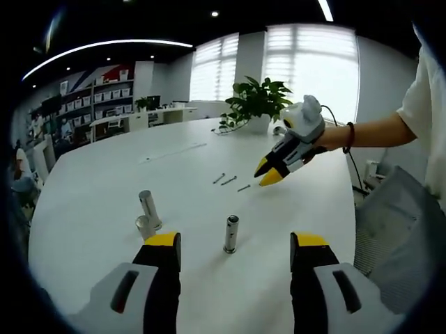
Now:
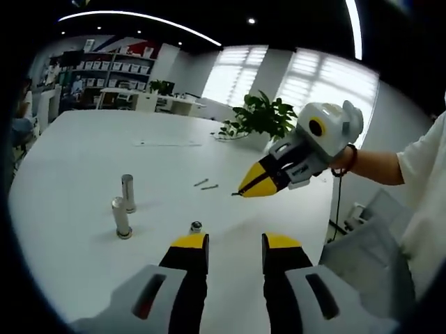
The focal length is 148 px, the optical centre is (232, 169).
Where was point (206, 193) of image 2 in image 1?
[227, 187]
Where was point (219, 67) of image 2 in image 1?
[198, 67]
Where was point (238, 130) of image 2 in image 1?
[237, 120]
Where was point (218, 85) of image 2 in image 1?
[202, 85]
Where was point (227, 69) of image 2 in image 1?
[206, 66]
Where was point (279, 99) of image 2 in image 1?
[267, 79]
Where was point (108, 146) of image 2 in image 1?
[114, 172]
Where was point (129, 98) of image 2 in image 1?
[120, 123]
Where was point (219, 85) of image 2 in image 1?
[203, 84]
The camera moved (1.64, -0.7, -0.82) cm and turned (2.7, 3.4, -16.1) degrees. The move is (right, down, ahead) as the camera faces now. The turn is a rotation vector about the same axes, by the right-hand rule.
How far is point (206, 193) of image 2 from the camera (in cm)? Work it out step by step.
Match in image 1: (227, 187)
Lens distortion: small
With the camera's turn undone = (227, 187) rotated by (-2.7, -3.4, 16.1) degrees = (212, 191)
Disparity in x = 212 - 206 = 6 px, too small to triangulate
Estimated depth ≈ 33.4 cm
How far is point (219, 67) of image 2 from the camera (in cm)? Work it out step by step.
Match in image 1: (198, 67)
Lens distortion: too large to triangulate
Estimated depth ≈ 344.7 cm
